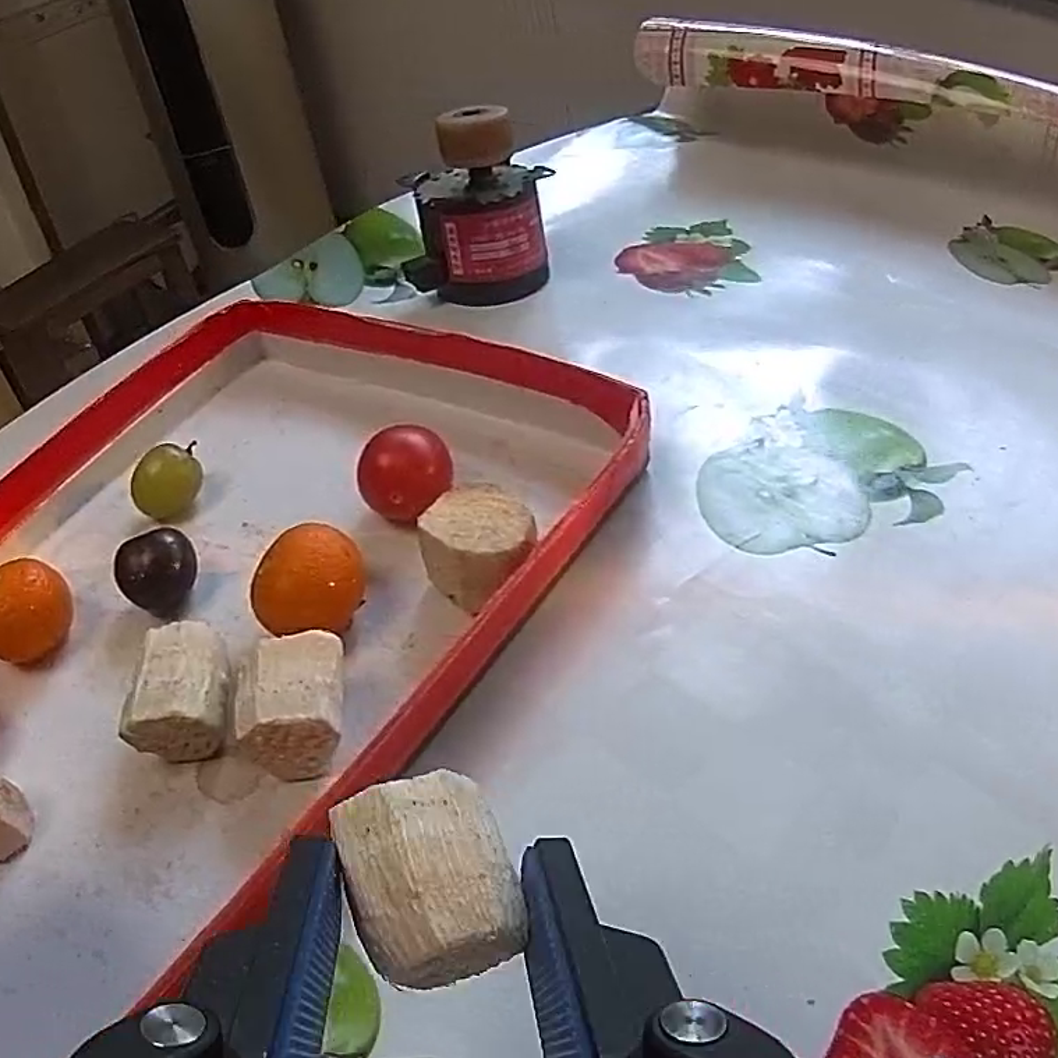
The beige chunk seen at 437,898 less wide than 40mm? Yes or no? yes
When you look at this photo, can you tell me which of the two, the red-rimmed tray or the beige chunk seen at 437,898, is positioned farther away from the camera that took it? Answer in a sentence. Of the red-rimmed tray and the beige chunk seen at 437,898, the one sitting further away is the red-rimmed tray.
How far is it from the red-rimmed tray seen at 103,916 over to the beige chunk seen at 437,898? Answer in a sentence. distance from the red-rimmed tray seen at 103,916 to the beige chunk seen at 437,898 is roughly 137mm
